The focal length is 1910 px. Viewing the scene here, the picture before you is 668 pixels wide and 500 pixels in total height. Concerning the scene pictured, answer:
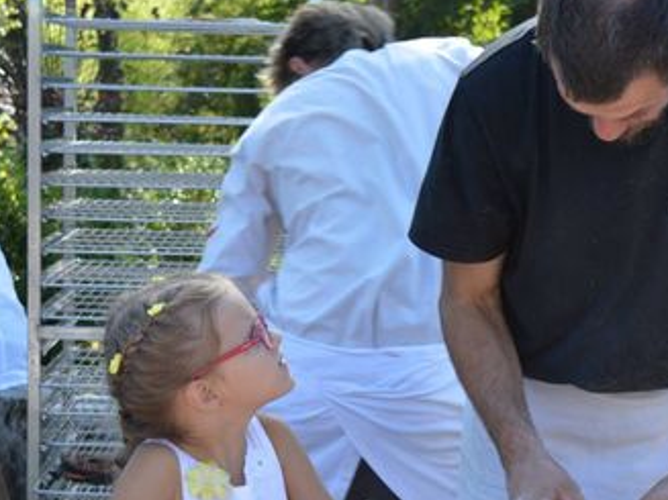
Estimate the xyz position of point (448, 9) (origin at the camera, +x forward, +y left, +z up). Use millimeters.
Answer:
(18678, -1116, 2346)

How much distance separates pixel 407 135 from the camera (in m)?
4.86

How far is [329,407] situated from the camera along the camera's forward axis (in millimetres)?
4770

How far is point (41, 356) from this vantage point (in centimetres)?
679

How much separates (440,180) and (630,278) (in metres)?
0.37

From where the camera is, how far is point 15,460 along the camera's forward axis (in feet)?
24.4

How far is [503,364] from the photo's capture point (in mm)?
3309

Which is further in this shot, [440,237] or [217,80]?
[217,80]

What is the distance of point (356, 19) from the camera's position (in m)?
4.98

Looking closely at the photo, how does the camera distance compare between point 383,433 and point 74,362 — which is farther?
point 74,362

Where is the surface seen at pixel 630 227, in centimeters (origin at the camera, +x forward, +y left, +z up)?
(321, -50, 4)

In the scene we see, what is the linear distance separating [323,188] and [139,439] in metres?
1.75

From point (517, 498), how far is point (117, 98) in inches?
465

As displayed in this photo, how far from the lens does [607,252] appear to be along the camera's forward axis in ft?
10.6

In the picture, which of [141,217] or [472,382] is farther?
[141,217]

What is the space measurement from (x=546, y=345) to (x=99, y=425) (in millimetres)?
3898

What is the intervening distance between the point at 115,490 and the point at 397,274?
1.81 meters

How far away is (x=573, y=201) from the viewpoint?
3207mm

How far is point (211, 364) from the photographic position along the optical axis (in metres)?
3.13

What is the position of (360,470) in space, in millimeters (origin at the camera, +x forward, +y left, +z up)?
(4840, -67, -561)

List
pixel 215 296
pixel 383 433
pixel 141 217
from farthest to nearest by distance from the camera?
1. pixel 141 217
2. pixel 383 433
3. pixel 215 296

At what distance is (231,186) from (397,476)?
0.86 metres

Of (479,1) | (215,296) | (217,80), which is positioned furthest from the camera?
(217,80)
